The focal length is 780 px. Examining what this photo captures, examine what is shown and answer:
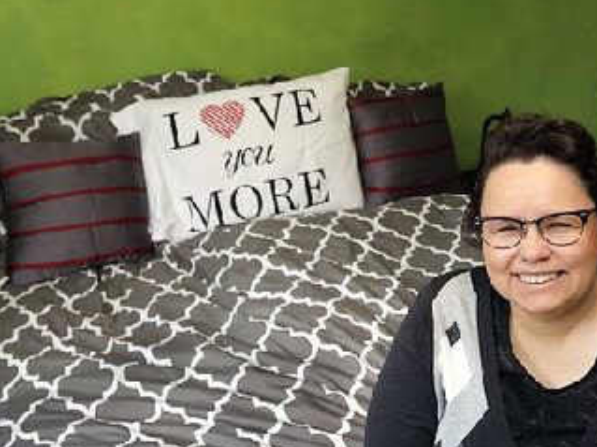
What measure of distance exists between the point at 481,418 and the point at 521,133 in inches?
14.8

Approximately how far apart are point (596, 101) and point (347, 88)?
55.5 inches

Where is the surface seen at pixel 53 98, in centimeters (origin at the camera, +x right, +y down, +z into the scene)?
(-73, -38, 243)

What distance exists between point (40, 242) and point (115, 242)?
7.3 inches

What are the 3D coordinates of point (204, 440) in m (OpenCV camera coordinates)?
(-0.17, 0.41, 1.49)

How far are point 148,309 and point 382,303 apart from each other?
0.56 metres

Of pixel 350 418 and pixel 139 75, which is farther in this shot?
pixel 139 75

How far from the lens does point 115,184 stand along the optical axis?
7.07 ft

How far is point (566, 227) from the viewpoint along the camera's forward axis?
93 centimetres

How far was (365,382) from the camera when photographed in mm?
1597

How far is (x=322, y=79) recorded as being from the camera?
235cm

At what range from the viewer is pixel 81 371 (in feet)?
5.59

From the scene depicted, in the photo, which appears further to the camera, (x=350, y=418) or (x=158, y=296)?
(x=158, y=296)

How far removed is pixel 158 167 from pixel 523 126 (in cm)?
137

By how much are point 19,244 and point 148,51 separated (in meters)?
0.77

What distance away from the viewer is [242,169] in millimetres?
2179

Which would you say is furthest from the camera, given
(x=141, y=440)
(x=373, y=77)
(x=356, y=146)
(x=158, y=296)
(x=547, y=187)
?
(x=373, y=77)

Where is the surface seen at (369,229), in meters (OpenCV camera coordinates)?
(0.20, 0.01, 2.10)

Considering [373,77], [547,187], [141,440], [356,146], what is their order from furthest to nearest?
[373,77]
[356,146]
[141,440]
[547,187]

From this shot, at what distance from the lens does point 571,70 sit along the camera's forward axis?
314 centimetres

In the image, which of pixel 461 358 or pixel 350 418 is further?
pixel 350 418

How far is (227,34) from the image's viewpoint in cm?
257

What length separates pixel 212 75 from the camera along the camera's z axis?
2.50 m
